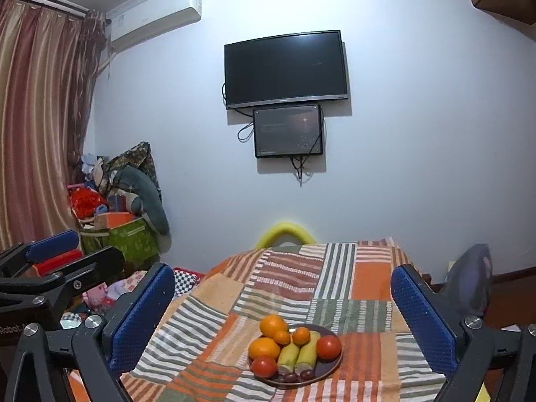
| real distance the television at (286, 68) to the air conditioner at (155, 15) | 1.12 m. |
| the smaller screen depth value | 1.41 m. |
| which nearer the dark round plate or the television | The dark round plate. |
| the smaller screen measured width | 0.40 m. |
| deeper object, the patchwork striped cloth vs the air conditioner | The air conditioner. |
